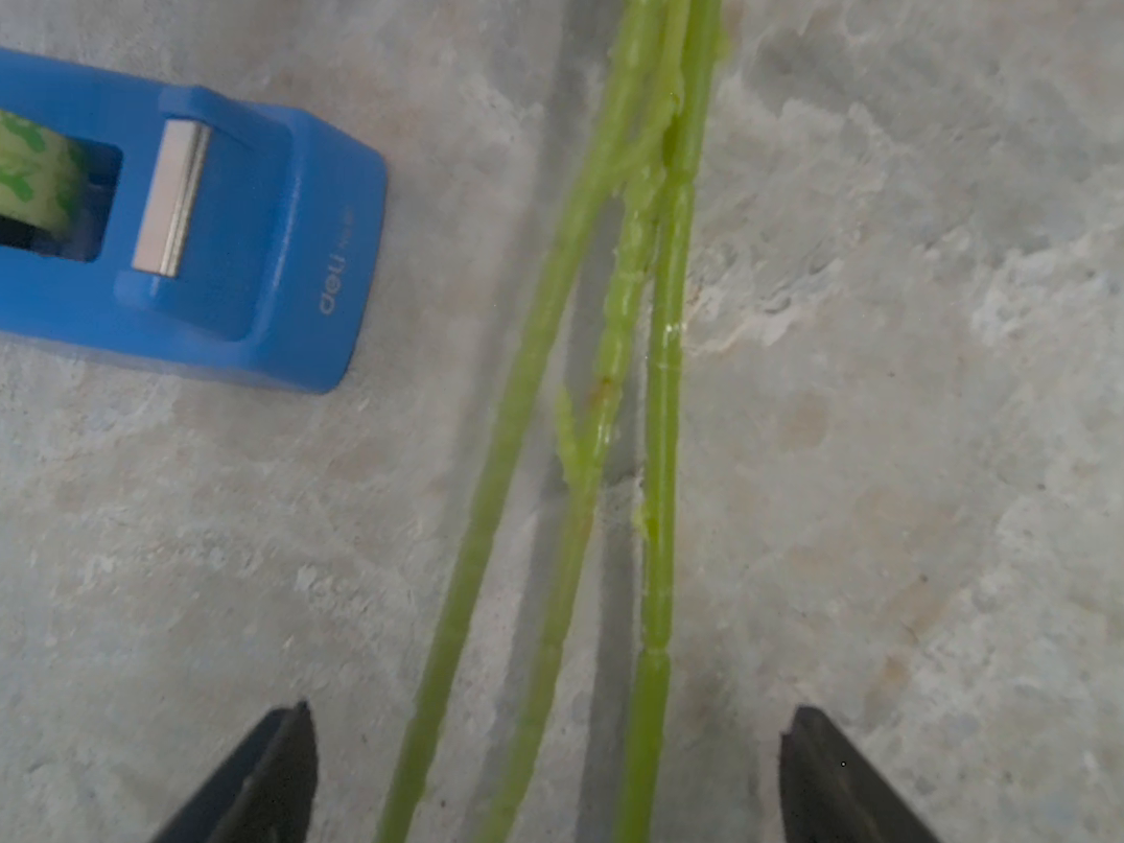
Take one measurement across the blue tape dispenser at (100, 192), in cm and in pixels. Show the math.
Real size ~ 5.1 cm
Opposite edges: (67, 345), (126, 75)
Size in pixels = sqrt((126 - 67)**2 + (345 - 75)**2) = 276 px
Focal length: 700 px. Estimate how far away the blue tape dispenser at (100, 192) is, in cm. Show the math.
Distance from the camera = focal length * real size / size in pixels = 700 * 5.1 / 276 = 12.9 cm
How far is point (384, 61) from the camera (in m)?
0.160
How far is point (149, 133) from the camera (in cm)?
13.7
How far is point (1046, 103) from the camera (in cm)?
11.0
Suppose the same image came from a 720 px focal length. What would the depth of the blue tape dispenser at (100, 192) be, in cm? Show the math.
Distance from the camera = focal length * real size / size in pixels = 720 * 5.1 / 276 = 13.3 cm
